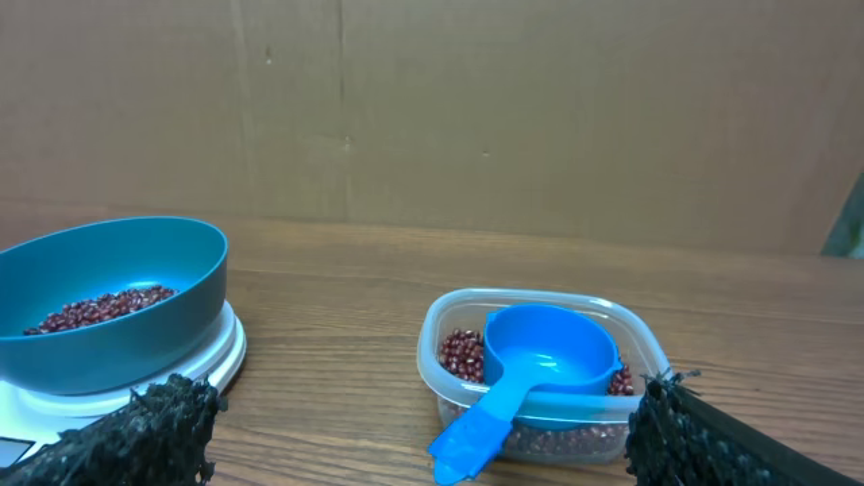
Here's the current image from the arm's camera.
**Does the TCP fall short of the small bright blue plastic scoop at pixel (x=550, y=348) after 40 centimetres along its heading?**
Nope.

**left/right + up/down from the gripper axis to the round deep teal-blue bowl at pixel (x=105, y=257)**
It's 27.8 centimetres to the left and 9.6 centimetres down.

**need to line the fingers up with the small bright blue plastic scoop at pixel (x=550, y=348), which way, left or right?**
Easy: right.

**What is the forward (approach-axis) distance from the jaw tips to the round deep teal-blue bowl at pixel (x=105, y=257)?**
About 25.9 centimetres along the axis.

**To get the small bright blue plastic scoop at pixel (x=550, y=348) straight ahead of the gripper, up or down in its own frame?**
The gripper should go down.

